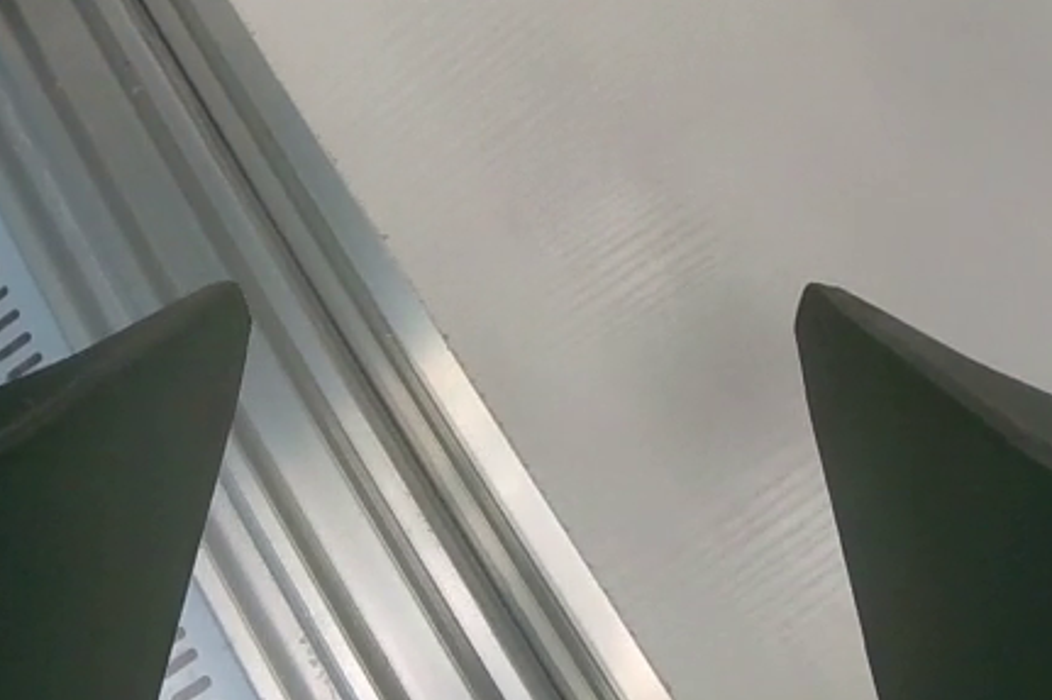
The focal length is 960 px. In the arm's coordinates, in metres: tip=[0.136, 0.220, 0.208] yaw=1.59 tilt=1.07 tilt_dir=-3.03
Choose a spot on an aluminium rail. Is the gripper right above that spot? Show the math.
Aluminium rail: pixel (301, 345)
Where the gripper would land: (609, 359)
Gap right in the image ~ -0.116 m
Gap up in the image ~ 0.005 m
Image right, in the arm's axes = (cos(yaw), sin(yaw)) = (cos(1.59), sin(1.59)) = (-0.019, 1.000)
Image up, in the arm's axes = (-sin(yaw), cos(yaw)) = (-1.000, -0.019)
Move = gap right * image right + gap up * image up = -0.116 * (-0.019, 1.000) + 0.005 * (-1.000, -0.019) = (-0.003, -0.116) m
Goal = tip + move = (0.136, 0.220) + (-0.003, -0.116) = (0.133, 0.104) m
Distance to move = sqrt((-0.003)**2 + (-0.116)**2) = 0.116 m
Lined up (within 0.02 m)? 0.116 >= 0.02, so no
